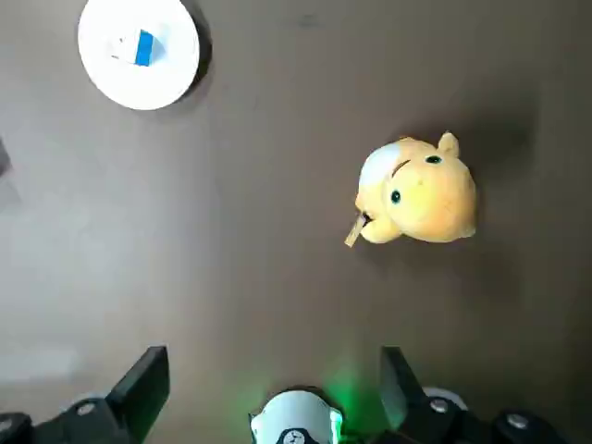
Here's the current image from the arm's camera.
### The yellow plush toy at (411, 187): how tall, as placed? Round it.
around 23 cm

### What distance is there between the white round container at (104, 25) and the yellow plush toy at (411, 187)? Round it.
around 52 cm

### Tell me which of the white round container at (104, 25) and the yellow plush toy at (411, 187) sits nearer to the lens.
the yellow plush toy

